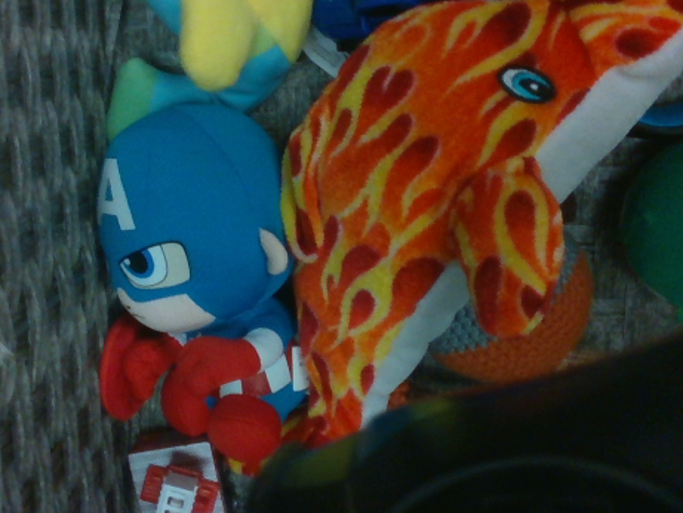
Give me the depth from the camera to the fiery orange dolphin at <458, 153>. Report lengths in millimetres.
approx. 312 millimetres
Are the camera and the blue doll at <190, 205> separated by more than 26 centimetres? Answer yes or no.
yes
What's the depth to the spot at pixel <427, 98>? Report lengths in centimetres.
approx. 32.1 centimetres
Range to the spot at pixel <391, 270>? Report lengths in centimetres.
approx. 34.2 centimetres
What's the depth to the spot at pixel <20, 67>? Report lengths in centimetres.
approx. 31.7 centimetres
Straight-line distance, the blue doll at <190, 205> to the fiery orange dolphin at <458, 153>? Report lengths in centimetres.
approx. 10.9 centimetres
